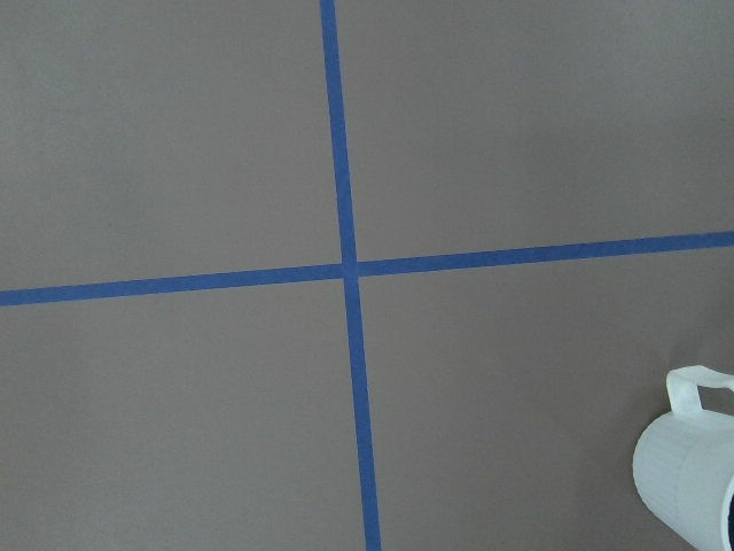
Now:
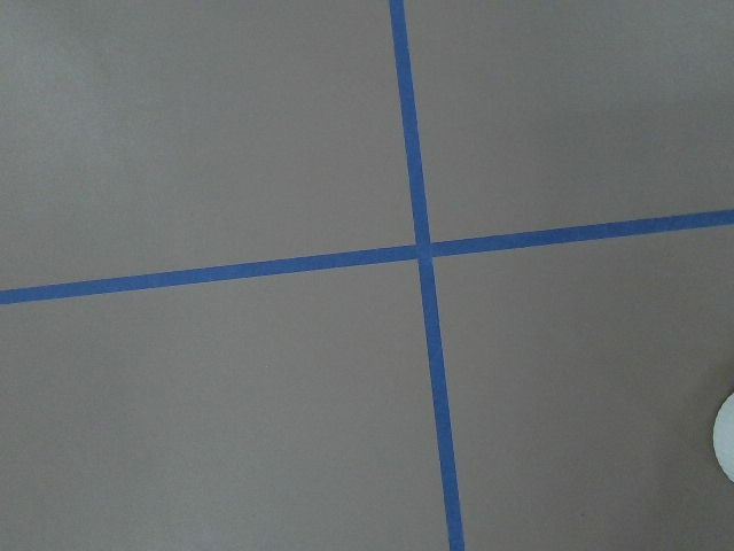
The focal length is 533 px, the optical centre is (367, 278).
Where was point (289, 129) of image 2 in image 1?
[214, 139]
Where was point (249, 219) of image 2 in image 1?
[169, 232]
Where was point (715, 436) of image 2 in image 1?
[634, 464]
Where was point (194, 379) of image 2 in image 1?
[106, 398]
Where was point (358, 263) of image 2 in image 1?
[282, 281]
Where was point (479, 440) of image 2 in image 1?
[400, 465]
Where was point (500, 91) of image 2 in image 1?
[432, 109]
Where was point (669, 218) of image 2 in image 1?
[595, 244]
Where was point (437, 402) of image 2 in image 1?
[359, 425]
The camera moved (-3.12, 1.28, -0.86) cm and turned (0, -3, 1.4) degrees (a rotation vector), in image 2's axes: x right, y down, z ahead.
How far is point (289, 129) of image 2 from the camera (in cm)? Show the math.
In image 1: (214, 139)
Lens distortion: small
Corrected for the turn = (214, 139) rotated by (0, 3, -1.4) degrees = (241, 144)
Parallax in x = 241 - 289 = -48 px
Pixels from centre = 241 - 367 = -126 px
Depth = (focal length * move right - pixels from centre * move ahead) / parallax = (533 * (-3.12) - (-126) * (-0.86)) / (-48) = (-1662.96 - 108.36) / (-48) = -1771.32 / (-48) = 36.9 cm
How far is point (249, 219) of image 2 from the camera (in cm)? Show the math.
In image 1: (169, 232)
Lens distortion: small
Corrected for the turn = (169, 232) rotated by (0, 3, -1.4) degrees = (199, 237)
Parallax in x = 199 - 249 = -50 px
Pixels from centre = 199 - 367 = -168 px
Depth = (focal length * move right - pixels from centre * move ahead) / parallax = (533 * (-3.12) - (-168) * (-0.86)) / (-50) = (-1662.96 - 144.48) / (-50) = -1807.44 / (-50) = 36.1 cm
